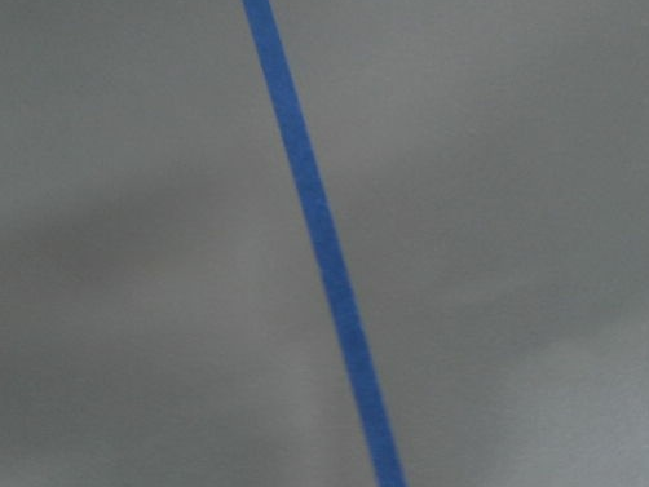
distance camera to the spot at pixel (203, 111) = 232 millimeters
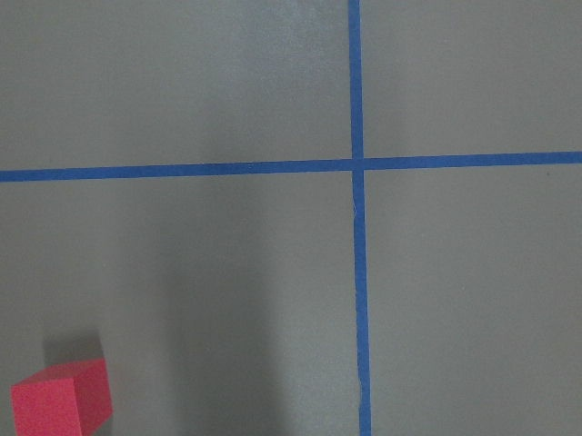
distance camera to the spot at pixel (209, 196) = 368 millimeters
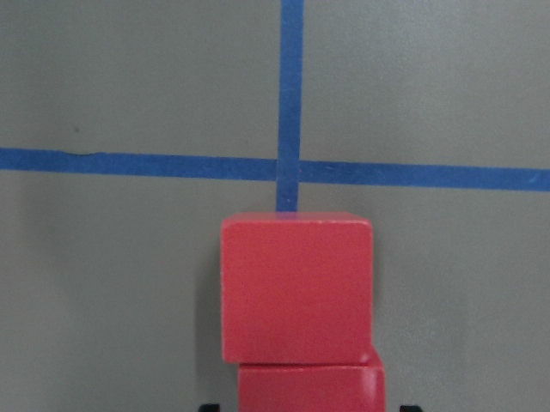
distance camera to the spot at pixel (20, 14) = 179 millimeters
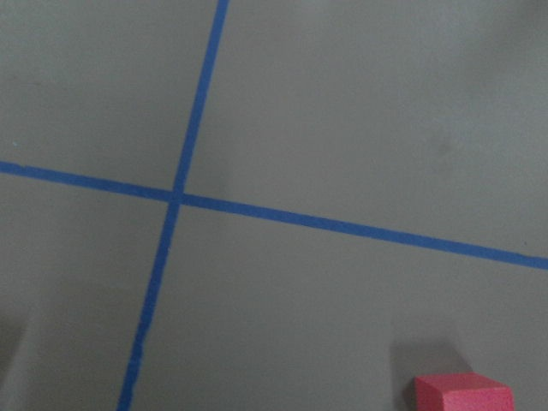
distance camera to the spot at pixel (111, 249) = 330 millimeters
